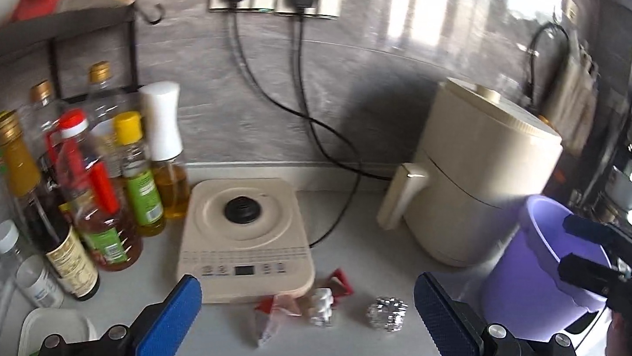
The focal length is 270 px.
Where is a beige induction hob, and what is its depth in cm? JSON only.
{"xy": [243, 236], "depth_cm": 35.4}
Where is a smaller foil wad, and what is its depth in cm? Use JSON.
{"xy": [322, 306], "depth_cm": 28.8}
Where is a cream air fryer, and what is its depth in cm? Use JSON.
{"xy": [482, 179], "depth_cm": 28.8}
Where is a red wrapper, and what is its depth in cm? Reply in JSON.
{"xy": [340, 282], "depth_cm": 32.3}
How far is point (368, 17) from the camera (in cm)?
32.8
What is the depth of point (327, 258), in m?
0.377
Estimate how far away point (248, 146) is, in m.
0.433
